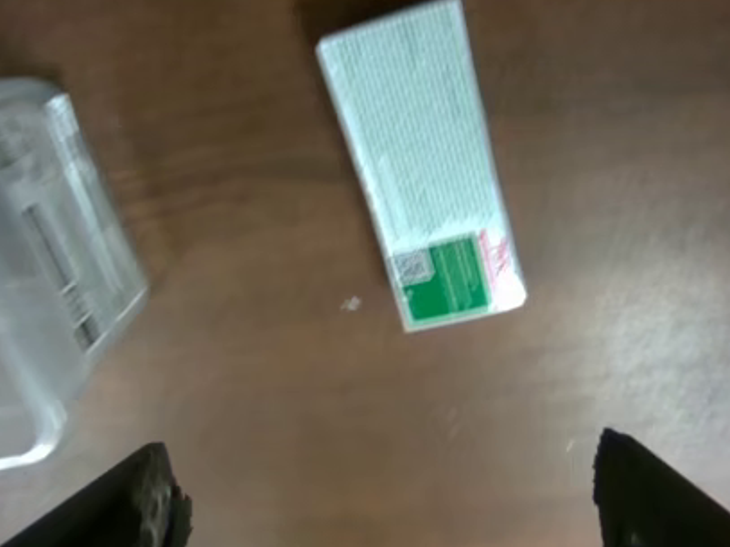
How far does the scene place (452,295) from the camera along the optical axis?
0.786 feet

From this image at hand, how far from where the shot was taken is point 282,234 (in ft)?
0.864

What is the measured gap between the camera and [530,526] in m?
0.320

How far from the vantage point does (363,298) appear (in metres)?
0.273

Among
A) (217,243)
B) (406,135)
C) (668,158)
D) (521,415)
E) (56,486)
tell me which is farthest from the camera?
(56,486)

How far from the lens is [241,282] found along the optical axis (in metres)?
0.275

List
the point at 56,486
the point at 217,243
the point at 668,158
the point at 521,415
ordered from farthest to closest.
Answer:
the point at 56,486 > the point at 521,415 > the point at 217,243 > the point at 668,158

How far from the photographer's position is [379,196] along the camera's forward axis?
22.5 centimetres

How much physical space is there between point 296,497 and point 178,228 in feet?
0.538

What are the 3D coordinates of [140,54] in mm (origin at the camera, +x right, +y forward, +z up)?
(-93, 237, 90)

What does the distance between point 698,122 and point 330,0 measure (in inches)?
6.03

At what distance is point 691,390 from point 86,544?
0.283 m

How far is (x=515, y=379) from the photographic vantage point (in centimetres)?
28.4

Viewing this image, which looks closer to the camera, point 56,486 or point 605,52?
point 605,52

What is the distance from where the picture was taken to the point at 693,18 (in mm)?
215

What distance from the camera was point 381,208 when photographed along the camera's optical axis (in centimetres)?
22.7

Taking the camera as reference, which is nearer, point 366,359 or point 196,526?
point 366,359

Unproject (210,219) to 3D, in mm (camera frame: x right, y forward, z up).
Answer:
(-70, 263, 25)

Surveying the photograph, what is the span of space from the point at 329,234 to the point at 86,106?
0.118 m

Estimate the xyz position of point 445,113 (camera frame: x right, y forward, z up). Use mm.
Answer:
(29, 212, 58)

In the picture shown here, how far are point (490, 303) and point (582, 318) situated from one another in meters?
0.056

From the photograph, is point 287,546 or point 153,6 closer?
point 153,6

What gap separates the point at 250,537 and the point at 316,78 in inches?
10.27
